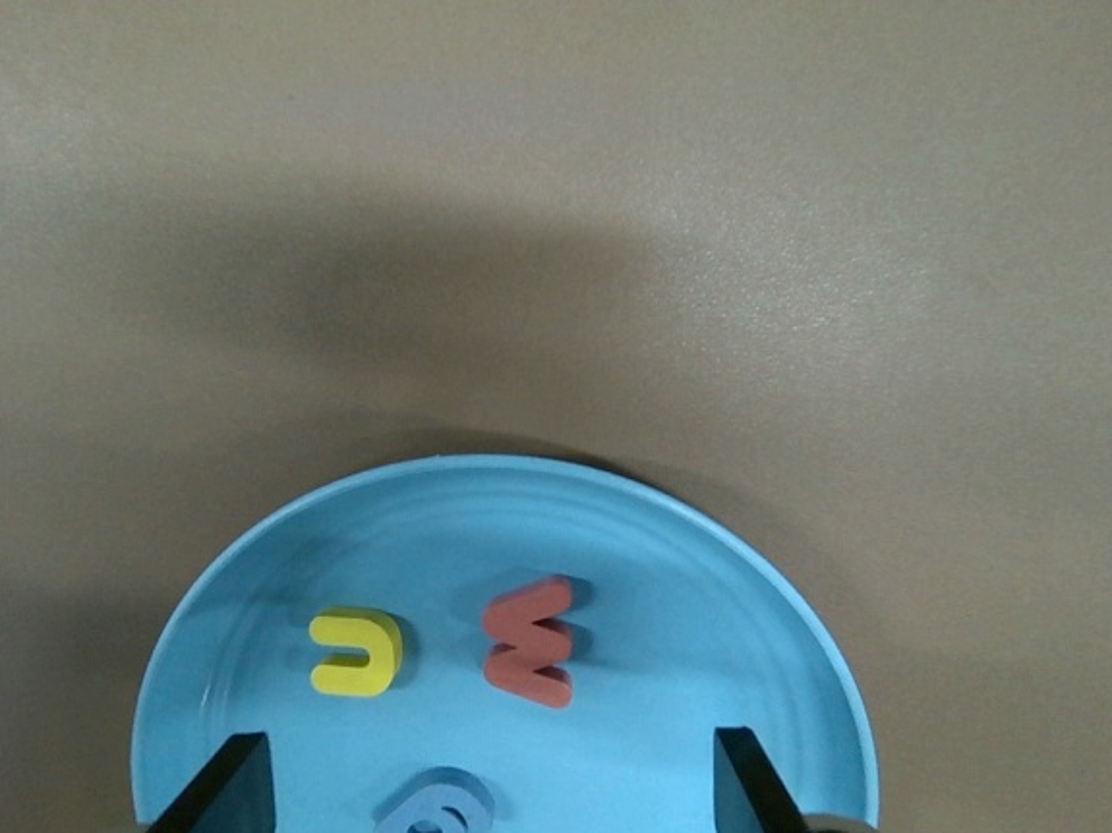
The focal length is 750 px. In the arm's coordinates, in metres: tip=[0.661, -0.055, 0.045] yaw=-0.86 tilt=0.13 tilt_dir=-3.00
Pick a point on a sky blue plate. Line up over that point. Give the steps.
Sky blue plate: pixel (697, 638)
Where the gripper would land: (512, 656)
Offset right in the picture: about 0.050 m
Offset up in the picture: about 0.003 m
Picture right, in the arm's axes = (cos(yaw), sin(yaw)) = (cos(-0.86), sin(-0.86)) = (0.652, -0.758)
Picture up, in the arm's axes = (-sin(yaw), cos(yaw)) = (0.758, 0.652)
Move = offset right * picture right + offset up * picture up = 0.050 * (0.652, -0.758) + 0.003 * (0.758, 0.652) = (0.035, -0.036) m
Target = tip + move = (0.661, -0.055) + (0.035, -0.036) = (0.696, -0.091) m
Length of the move = sqrt(0.035^2 + (-0.036)^2) = 0.050 m
Already lined up (within 0.02 m)? 0.050 >= 0.02, so no
